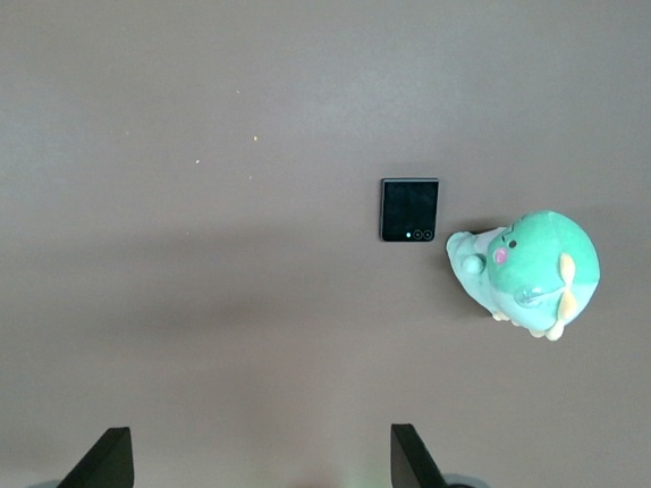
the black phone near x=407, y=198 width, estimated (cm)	7.1
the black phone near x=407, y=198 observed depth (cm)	57.3
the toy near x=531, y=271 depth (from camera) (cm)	42.9
